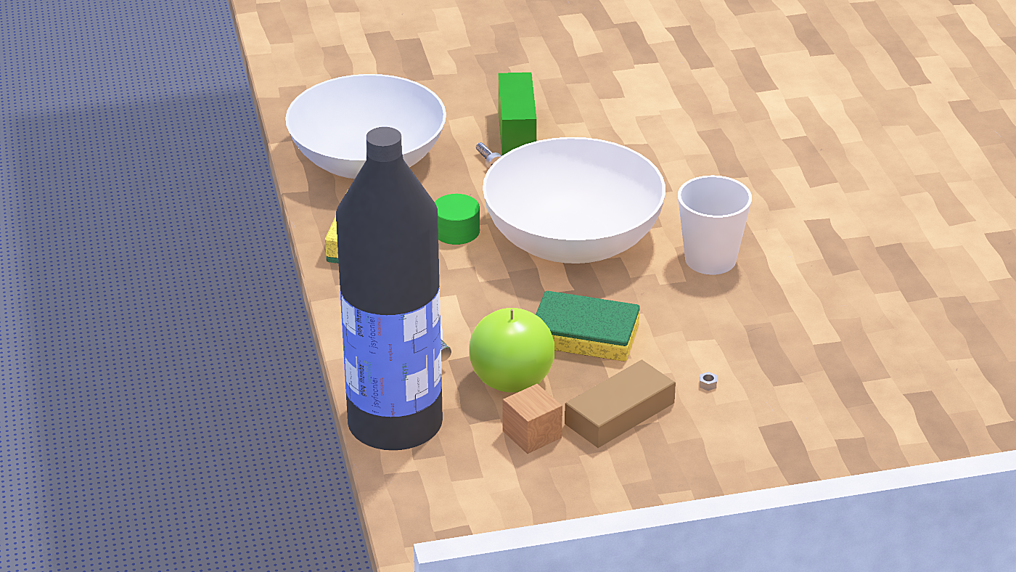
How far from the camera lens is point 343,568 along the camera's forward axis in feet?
9.526

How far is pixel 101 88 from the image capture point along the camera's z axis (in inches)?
151.53

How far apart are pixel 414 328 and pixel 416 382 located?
0.061 m

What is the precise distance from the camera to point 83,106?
149.76 inches

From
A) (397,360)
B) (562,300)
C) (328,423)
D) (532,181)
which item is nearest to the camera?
(397,360)

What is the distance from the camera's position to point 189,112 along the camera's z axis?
3789 mm

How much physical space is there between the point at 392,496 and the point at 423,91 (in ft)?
1.965

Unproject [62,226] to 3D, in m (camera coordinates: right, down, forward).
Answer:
(-0.701, -0.093, 3.520)

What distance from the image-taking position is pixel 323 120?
243.6 cm

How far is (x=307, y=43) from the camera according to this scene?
2.611 meters

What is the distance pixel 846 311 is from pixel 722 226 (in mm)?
148

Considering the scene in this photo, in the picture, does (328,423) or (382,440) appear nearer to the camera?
(382,440)

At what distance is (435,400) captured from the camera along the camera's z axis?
2.027 meters

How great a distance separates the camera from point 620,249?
2.218m

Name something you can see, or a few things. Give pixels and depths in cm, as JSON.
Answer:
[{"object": "bowl", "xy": [358, 109], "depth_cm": 245.4}]

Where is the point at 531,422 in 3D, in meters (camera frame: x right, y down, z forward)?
(0.021, 0.123, 2.008)

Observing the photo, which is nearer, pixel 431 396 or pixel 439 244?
pixel 431 396

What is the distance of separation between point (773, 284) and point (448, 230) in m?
0.334
